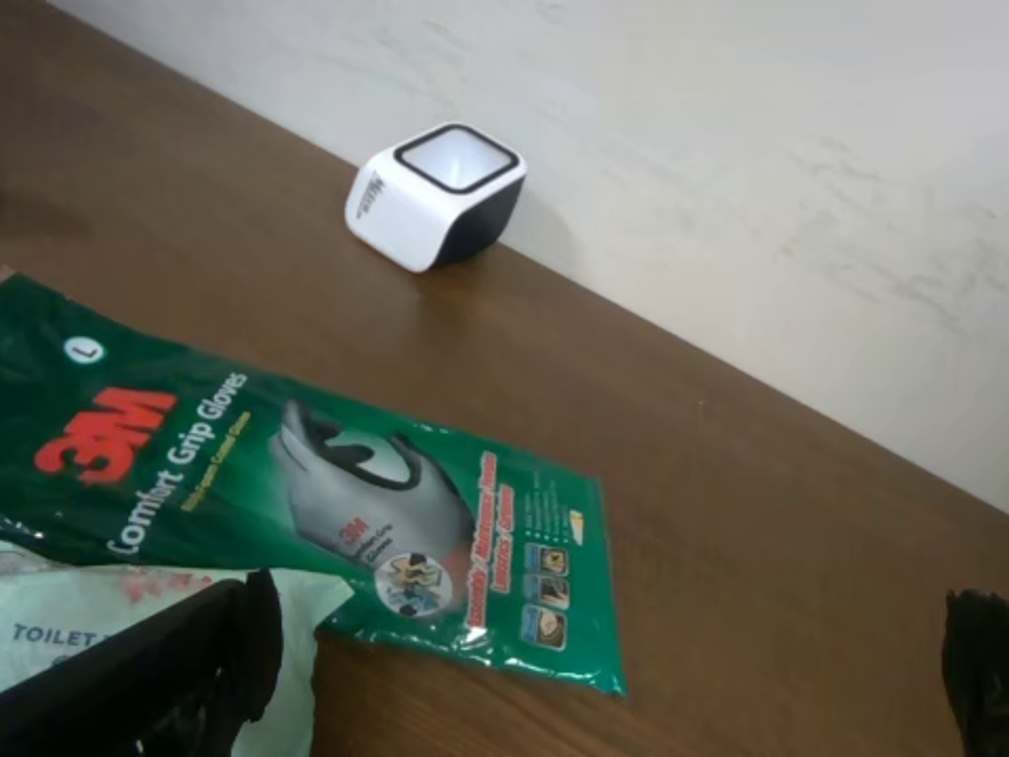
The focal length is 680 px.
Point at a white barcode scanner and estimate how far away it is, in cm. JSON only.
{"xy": [436, 190], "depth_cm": 50.8}
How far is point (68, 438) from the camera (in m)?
0.265
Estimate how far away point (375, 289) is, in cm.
48.3
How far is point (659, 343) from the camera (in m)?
0.608
